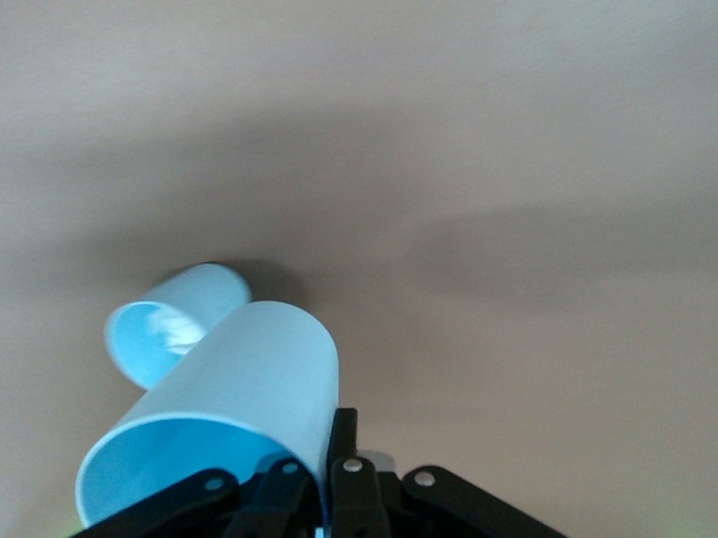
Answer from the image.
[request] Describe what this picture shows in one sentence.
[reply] Two light blue, cup-like cylinders sit near a black gripper, against a plain greyish-beige surface.
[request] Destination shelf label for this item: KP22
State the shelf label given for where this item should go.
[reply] The item should go to the shelf labelled KP22.
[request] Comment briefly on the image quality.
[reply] Dim, slightly soft and grainy.
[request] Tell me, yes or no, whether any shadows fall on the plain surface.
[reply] Yes, there are shadows.
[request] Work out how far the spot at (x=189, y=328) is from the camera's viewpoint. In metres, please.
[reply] Close to 0.281 m.
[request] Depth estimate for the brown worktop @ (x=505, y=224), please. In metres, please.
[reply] Roughly 0.293 m.
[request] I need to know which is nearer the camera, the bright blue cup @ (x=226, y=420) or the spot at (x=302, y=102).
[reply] The bright blue cup @ (x=226, y=420) is closer to the camera.
